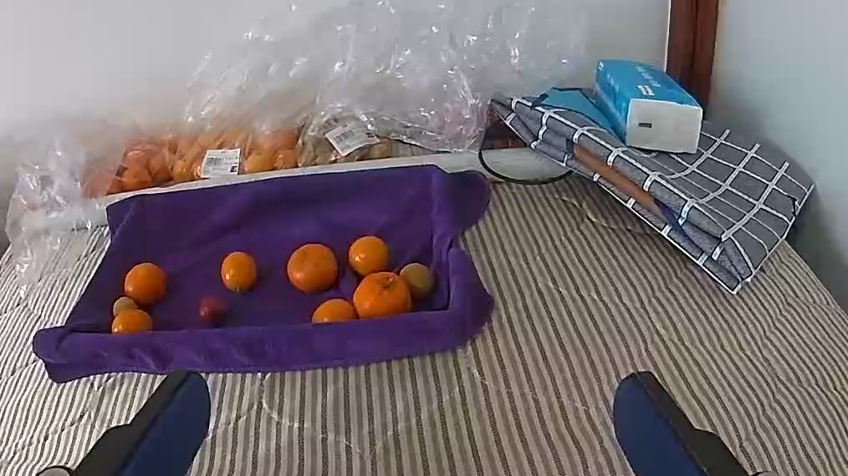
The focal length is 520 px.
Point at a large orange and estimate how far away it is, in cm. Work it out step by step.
Position in the image: (385, 295)
Edges: (353, 300), (409, 288)
Apparent span = √((409 - 353)² + (300 - 288)²) = 57 px
Real span ≈ 4.2 cm
Distance from the camera = focal length · real span / apparent span = 520 · 4.2 / 57 = 38.3 cm
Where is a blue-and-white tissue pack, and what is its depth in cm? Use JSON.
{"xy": [650, 109], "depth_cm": 48.8}
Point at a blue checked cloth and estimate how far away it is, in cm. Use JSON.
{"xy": [733, 196], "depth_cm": 45.5}
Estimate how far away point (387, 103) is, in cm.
55.9
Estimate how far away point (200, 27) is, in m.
0.58
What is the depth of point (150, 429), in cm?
8.4
